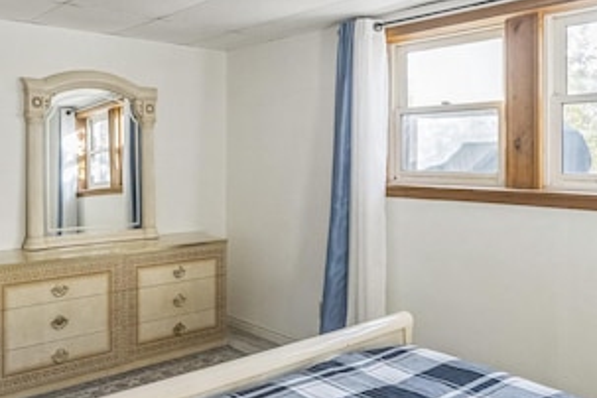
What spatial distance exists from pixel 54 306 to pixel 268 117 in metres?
1.97

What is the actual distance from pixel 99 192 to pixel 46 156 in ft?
1.49

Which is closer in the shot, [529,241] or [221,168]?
[529,241]

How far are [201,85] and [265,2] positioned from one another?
140 centimetres

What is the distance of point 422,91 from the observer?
3501mm

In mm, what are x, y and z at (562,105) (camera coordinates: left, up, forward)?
(-1257, 473, 2996)

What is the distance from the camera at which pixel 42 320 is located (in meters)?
3.12

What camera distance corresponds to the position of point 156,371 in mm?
3591

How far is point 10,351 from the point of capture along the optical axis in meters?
3.00

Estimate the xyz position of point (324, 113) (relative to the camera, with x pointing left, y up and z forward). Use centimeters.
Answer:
(-15, 58, 380)

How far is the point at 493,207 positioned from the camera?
3140mm

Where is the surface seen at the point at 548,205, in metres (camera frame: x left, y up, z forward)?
(-1.15, -0.02, 2.94)

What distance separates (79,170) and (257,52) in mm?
1583

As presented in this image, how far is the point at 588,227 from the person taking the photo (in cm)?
283

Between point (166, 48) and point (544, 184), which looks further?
point (166, 48)

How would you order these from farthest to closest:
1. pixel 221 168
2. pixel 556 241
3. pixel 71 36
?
pixel 221 168
pixel 71 36
pixel 556 241

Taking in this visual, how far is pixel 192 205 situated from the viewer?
433 centimetres

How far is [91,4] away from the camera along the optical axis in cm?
290

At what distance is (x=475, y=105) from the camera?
3.24 meters

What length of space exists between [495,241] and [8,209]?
2.80m

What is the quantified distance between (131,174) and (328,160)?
4.51ft

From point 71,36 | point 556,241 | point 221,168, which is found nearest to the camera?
point 556,241
